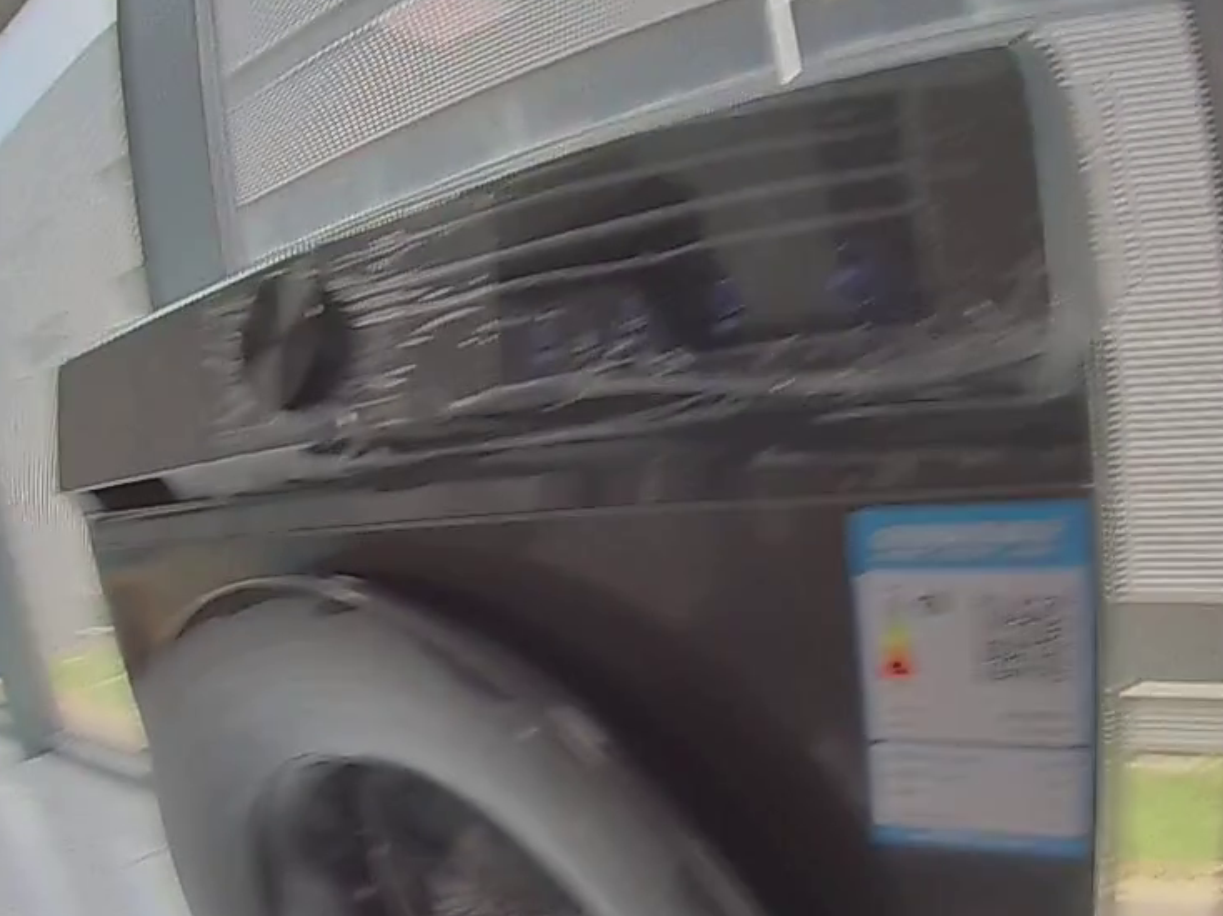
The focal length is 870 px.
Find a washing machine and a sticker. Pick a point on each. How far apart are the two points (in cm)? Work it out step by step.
Washing machine: at (595, 553), depth: about 29.4 cm
Sticker: at (973, 598), depth: about 23.4 cm
Difference in the image plane: about 11.0 cm
Depth difference = 29.4 - 23.4 = 6.0 cm
Total distance = sqrt(difference in the image plane^2 + depth difference^2) = sqrt(11.0^2 + 6.0^2) = 12.5 cm
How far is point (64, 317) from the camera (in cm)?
170.3
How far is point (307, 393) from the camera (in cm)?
34.1
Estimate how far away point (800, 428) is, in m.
0.24
